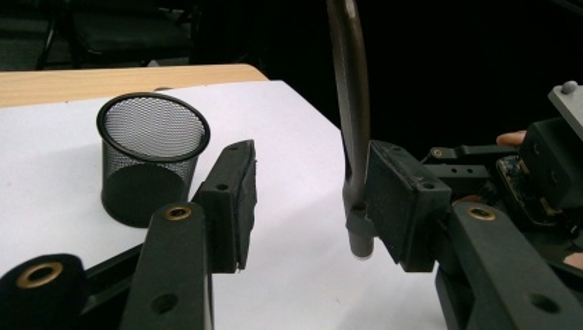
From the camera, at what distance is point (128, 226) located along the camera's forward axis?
0.937 feet

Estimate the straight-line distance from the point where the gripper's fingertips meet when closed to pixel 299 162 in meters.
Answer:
0.350

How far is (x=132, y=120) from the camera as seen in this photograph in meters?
0.280

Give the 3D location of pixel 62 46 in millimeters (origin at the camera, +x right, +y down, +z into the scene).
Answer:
(-1029, -536, 1332)

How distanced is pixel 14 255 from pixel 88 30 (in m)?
0.891

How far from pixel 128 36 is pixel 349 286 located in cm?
101.4

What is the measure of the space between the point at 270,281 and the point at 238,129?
0.239 meters

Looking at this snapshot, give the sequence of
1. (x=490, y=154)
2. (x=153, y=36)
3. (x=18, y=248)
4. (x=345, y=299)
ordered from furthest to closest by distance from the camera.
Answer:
(x=153, y=36) > (x=345, y=299) > (x=18, y=248) > (x=490, y=154)

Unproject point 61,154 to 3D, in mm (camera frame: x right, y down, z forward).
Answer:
(-242, -11, 311)

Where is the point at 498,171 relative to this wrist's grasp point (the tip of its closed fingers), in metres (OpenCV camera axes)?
(0.123, 0.002, 0.078)

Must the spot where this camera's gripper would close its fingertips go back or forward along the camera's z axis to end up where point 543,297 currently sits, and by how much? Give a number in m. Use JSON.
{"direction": "back", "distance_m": 0.063}

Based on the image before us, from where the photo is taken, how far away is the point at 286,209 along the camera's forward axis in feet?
1.253

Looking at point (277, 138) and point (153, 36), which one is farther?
point (153, 36)

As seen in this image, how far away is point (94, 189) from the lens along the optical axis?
0.979 ft

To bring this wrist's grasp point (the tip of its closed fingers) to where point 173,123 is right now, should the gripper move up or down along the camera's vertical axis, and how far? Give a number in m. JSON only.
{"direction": "up", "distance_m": 0.044}

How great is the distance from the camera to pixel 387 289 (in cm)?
35.6

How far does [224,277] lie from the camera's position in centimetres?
28.8

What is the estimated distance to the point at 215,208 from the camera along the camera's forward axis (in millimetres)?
78

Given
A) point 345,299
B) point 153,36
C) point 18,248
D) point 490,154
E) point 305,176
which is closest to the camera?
point 490,154

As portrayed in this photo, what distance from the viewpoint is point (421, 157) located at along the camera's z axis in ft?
3.951

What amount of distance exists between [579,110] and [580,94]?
0.012m

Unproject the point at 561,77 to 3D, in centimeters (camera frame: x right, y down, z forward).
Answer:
(78.9, -25.5, 86.4)

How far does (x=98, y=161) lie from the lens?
323mm

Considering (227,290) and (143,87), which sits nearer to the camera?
(227,290)

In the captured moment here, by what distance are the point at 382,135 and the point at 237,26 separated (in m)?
0.850

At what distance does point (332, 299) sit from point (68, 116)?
14.52 inches

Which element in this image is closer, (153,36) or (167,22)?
(153,36)
